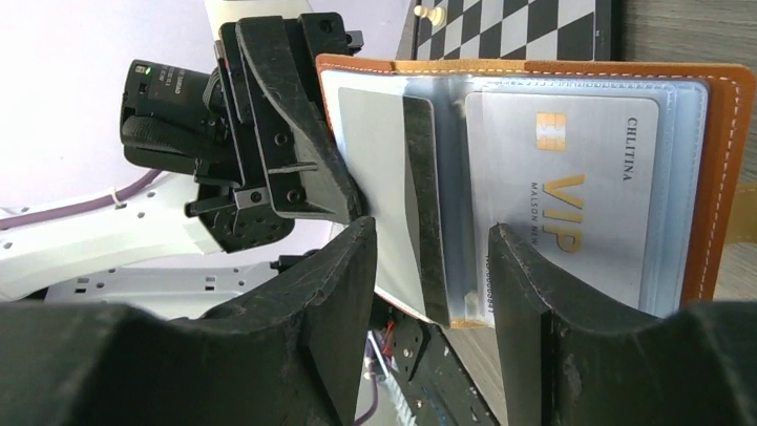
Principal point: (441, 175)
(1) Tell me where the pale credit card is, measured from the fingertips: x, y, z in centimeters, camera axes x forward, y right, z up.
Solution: (-2.4, 3.6, 2.5)
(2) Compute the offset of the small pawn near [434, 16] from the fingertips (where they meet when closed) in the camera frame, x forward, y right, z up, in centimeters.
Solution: (36.4, -0.5, 19.8)
